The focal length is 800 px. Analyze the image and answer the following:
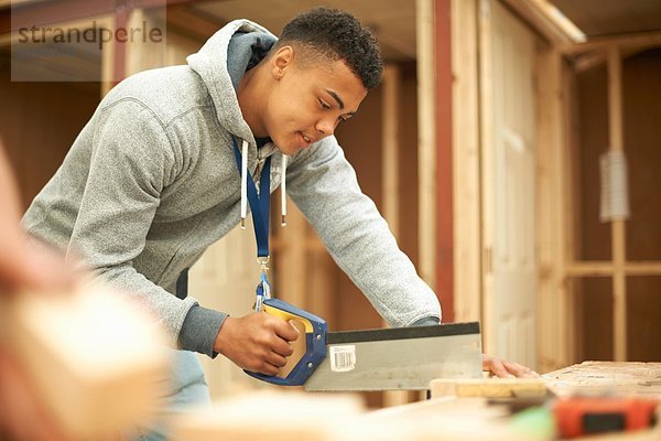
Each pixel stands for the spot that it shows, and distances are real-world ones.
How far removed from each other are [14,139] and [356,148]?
191 centimetres

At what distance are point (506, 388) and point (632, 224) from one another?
3.40 m

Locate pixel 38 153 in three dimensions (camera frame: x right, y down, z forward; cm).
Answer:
(-168, -38, 459)

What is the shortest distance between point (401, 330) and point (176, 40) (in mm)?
2572

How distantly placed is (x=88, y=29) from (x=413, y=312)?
2.36 metres

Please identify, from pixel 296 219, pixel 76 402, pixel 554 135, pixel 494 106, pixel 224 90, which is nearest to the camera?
pixel 76 402

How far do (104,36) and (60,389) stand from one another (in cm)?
316

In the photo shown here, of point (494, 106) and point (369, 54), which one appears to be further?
point (494, 106)

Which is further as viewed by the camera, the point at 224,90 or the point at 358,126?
the point at 358,126

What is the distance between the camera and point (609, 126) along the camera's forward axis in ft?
13.1

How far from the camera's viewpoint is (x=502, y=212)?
10.2 feet

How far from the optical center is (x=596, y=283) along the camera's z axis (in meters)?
4.14

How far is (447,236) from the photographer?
2674 millimetres

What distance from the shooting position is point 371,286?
1.73 m

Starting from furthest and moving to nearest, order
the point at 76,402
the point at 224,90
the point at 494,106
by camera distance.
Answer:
1. the point at 494,106
2. the point at 224,90
3. the point at 76,402

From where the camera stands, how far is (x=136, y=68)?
3225 mm

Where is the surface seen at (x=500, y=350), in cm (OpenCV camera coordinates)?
(64, 49, 301)

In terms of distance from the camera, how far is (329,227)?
184 centimetres

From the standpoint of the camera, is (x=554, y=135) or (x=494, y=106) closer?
(x=494, y=106)

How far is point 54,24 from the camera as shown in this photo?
11.4 ft

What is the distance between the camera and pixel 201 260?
346 cm

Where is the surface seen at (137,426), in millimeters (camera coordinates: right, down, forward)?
(-404, 429, 1665)

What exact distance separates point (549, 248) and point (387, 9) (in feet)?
4.32
